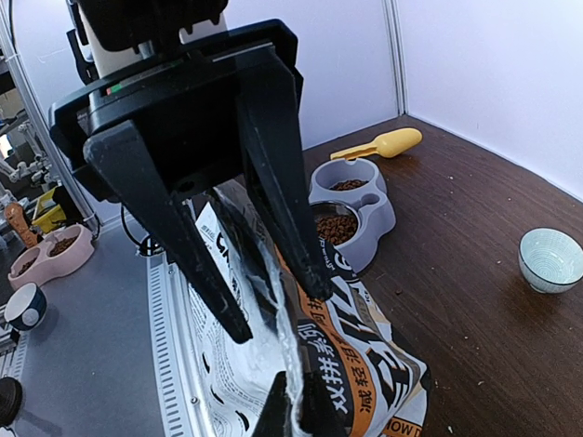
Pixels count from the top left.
farther one between the spot at (391, 283) and the spot at (60, 109): the spot at (391, 283)
3D distance between the spot at (257, 355) and the spot at (32, 328): 69.0 cm
the spot at (178, 244) vs the spot at (257, 355) farther: the spot at (257, 355)
lens-to-spot at (159, 322) distance: 47.7 cm
